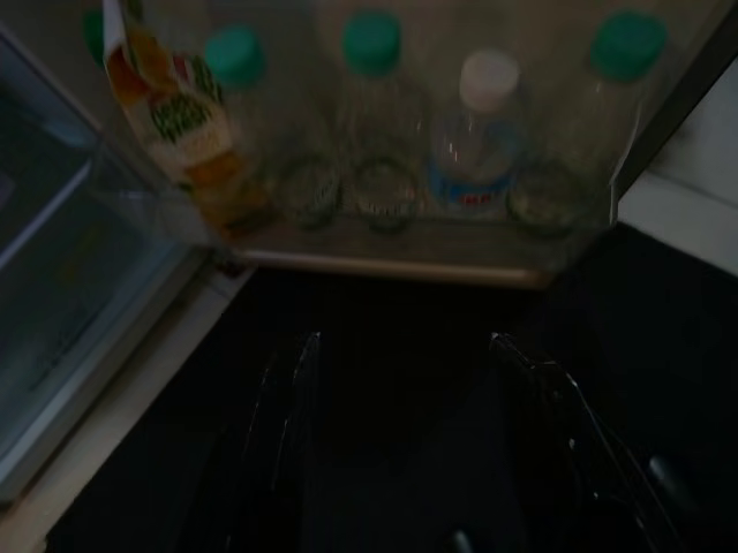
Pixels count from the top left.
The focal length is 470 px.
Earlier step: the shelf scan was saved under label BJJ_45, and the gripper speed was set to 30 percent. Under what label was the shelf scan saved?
The shelf scan was saved under the label BJJ_45.
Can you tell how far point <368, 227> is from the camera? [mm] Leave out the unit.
395
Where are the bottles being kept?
On a fridge door shelf
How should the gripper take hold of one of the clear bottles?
Grip it gently around the body so it isn't crushed, and lift it straight up clear of the shelf's rim.
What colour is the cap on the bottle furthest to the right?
Green
